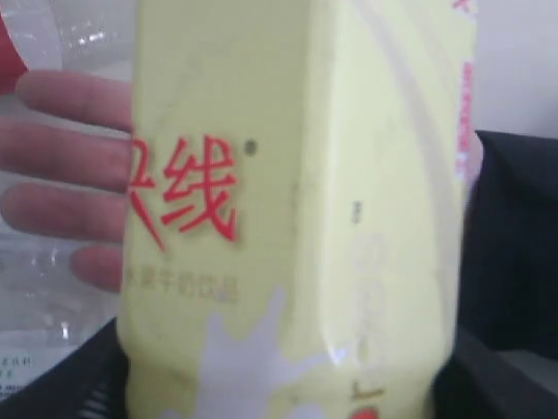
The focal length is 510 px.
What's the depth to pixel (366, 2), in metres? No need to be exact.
0.07 metres.
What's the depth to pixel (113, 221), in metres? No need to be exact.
0.16 metres.
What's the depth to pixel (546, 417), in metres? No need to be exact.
0.07 metres.
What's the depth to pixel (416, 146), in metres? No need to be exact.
0.08 metres.
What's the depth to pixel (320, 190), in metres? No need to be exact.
0.07 metres.
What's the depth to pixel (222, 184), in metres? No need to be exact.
0.07 metres.
